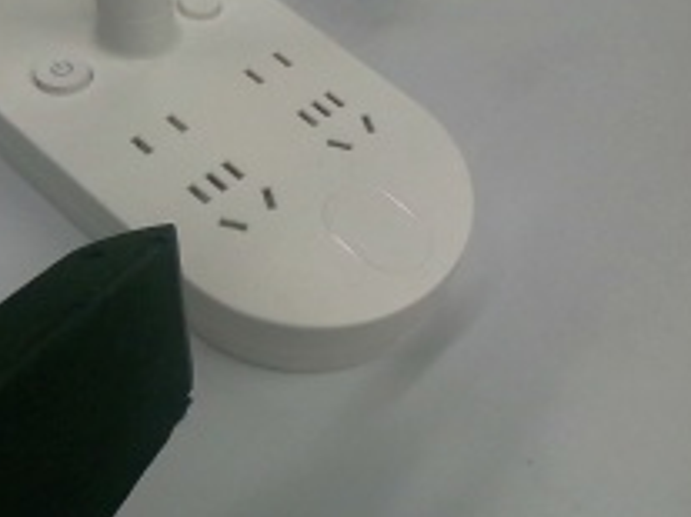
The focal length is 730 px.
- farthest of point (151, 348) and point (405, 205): Point (405, 205).
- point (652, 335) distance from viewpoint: 242mm.
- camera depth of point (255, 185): 217mm.
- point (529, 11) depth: 327mm.
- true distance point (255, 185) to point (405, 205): 45mm.
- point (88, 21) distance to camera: 242mm.
